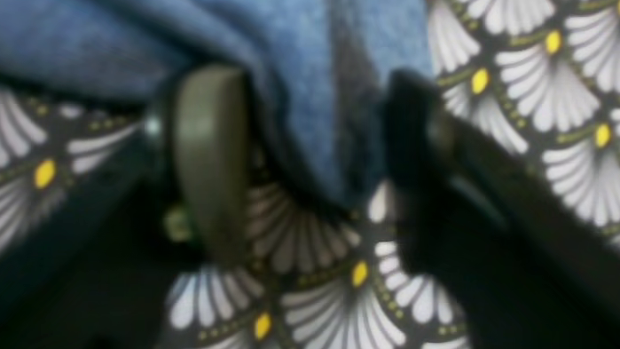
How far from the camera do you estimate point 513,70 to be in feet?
0.42

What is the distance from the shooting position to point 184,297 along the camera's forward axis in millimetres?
117

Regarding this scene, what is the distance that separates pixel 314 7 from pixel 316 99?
0.02 m

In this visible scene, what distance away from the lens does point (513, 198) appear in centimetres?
7.3

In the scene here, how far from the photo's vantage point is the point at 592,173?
13.5cm

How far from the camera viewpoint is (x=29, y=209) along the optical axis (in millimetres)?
109

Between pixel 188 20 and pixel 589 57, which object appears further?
pixel 589 57

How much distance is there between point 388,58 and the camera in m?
0.11

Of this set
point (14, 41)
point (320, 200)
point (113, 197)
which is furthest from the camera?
point (320, 200)

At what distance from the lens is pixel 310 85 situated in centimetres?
9.9

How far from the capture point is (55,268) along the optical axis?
63 millimetres

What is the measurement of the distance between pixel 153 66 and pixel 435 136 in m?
0.06

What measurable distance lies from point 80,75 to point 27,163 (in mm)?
26

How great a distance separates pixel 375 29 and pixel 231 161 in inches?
1.85

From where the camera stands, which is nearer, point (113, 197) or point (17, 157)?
point (113, 197)

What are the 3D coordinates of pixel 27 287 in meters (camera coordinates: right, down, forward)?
(-0.034, 0.013, 0.060)

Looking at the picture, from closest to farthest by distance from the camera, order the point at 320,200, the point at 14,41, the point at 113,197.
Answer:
the point at 113,197, the point at 14,41, the point at 320,200

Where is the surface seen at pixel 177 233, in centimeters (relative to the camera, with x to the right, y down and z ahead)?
(-2.4, 1.0, 8.9)

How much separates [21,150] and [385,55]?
84 millimetres

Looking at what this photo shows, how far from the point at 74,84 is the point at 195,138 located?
37 millimetres

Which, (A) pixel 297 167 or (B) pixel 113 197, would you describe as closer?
(B) pixel 113 197

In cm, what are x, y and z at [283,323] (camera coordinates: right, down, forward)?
(-0.6, 3.6, 12.1)

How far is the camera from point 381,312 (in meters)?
0.13
